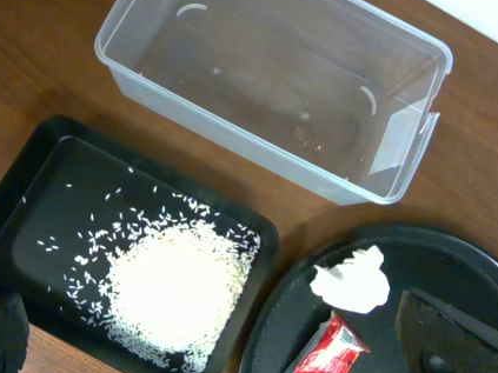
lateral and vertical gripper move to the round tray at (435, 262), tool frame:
right 0.249 m; down 0.206 m
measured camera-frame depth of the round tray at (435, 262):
0.432 m
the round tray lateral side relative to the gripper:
right
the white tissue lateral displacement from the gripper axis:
right 0.135 m
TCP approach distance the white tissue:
0.222 m
